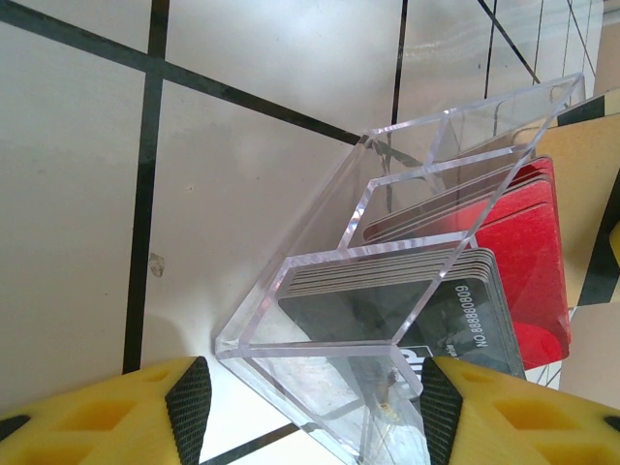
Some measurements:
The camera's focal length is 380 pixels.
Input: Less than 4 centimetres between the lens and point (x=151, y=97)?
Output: no
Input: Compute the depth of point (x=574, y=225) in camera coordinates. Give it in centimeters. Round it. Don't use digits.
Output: twelve centimetres
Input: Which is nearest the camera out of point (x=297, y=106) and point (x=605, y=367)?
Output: point (x=297, y=106)
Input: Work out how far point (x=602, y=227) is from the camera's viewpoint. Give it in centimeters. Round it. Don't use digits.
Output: thirteen centimetres
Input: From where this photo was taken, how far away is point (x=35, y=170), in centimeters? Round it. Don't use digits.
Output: seven centimetres
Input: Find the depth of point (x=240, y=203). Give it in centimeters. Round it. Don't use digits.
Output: ten centimetres
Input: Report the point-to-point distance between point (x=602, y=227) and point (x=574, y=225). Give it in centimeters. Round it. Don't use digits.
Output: one centimetre
